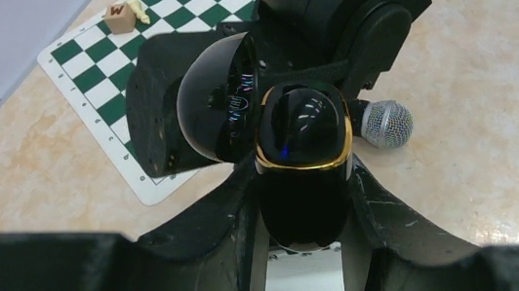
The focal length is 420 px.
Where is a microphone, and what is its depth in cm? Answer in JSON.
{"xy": [380, 118], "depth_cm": 40.9}
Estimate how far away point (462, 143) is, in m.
0.440
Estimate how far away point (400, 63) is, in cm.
51.1
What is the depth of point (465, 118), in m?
0.457
